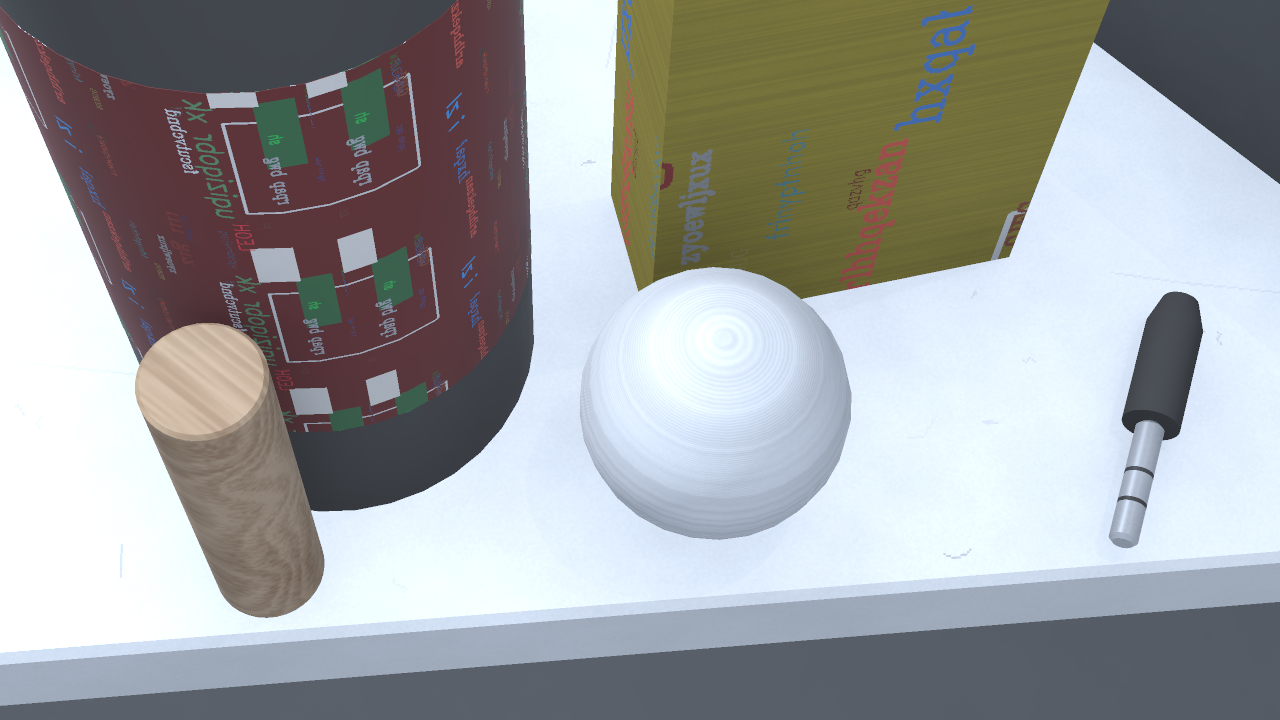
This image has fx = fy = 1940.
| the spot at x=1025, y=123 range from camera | 15.9 in. |
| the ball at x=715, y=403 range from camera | 14.9 in. |
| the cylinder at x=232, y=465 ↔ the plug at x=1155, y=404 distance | 8.0 in. |
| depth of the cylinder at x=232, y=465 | 13.5 in. |
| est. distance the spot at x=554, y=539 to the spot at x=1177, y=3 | 7.6 in. |
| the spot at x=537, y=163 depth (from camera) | 18.3 in. |
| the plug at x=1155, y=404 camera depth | 16.8 in. |
